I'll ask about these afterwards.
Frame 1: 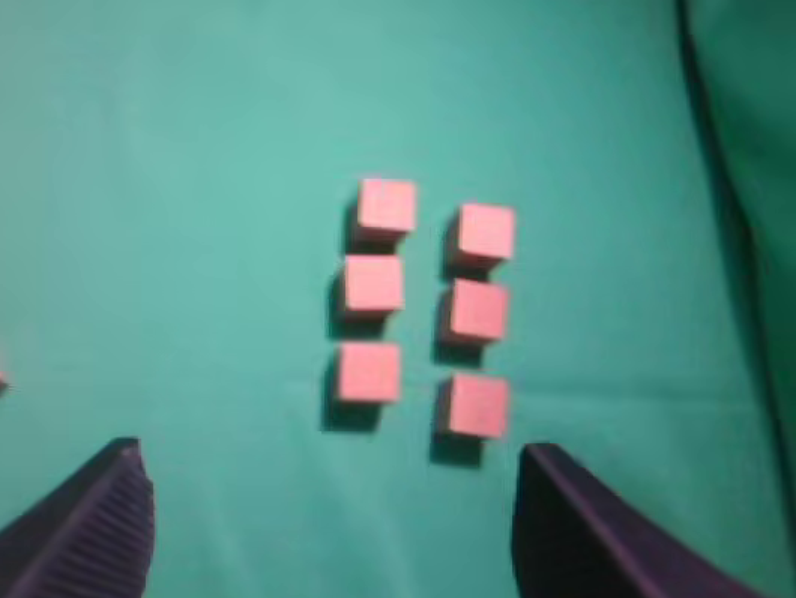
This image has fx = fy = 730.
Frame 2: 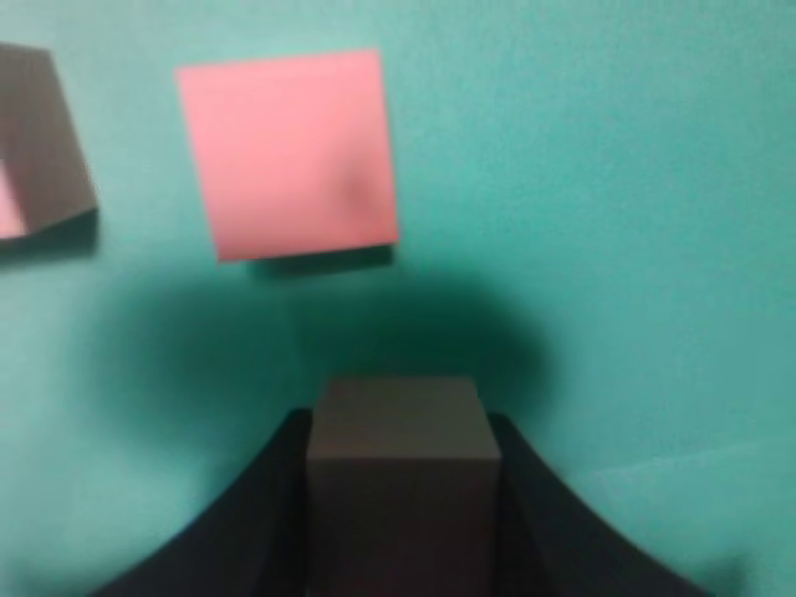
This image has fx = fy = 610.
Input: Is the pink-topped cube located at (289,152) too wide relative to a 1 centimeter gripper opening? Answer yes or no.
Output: yes
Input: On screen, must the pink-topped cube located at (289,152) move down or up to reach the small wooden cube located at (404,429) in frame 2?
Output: down
